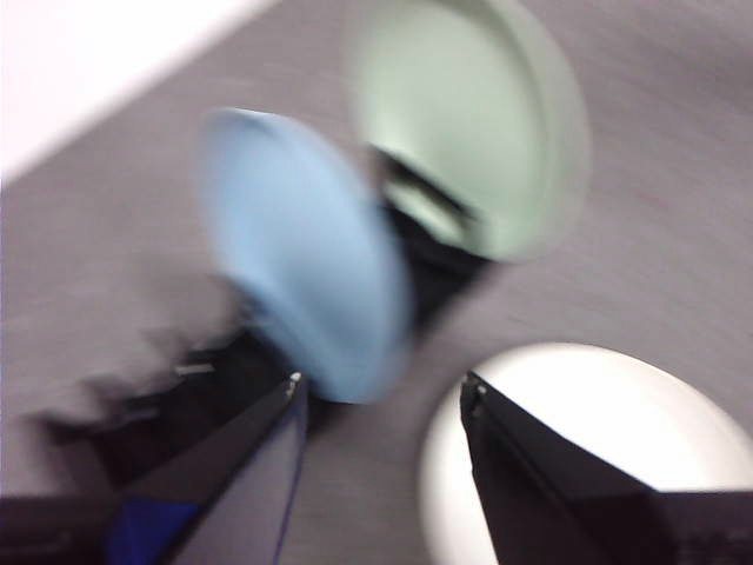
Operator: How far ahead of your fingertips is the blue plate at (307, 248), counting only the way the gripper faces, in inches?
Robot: It's 11.0 inches.
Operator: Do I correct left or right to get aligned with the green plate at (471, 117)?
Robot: The green plate at (471, 117)? right.
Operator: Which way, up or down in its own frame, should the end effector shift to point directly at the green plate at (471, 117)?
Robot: In the gripper frame, the vertical direction toward the green plate at (471, 117) is up.
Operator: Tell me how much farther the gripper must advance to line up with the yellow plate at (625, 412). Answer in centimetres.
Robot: 20.6 centimetres or so.
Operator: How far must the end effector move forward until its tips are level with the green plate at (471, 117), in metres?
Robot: That'd be 0.322 metres.
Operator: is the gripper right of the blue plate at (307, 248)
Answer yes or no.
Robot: yes
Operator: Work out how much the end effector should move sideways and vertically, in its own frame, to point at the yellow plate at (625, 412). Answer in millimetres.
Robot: Shift 168 millimetres to the right and 145 millimetres down.
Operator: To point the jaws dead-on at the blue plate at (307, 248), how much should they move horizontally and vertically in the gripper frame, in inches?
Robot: In the gripper's frame, pointing the fingers straight at the blue plate at (307, 248) calls for a shift of 2.4 inches to the left and 1.8 inches down.
